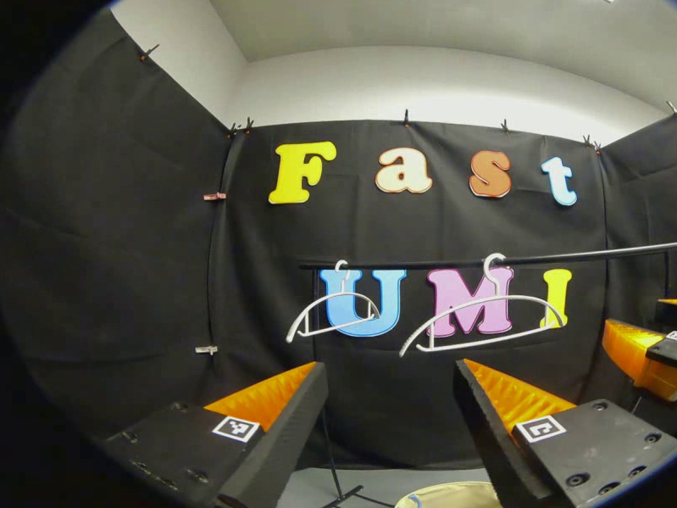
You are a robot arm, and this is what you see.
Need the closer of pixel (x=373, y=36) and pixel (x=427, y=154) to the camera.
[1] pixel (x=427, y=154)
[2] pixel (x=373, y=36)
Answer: 1
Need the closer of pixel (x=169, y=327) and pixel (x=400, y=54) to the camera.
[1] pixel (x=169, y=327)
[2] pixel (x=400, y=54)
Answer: 1
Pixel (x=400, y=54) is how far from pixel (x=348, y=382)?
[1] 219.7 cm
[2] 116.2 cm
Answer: 1
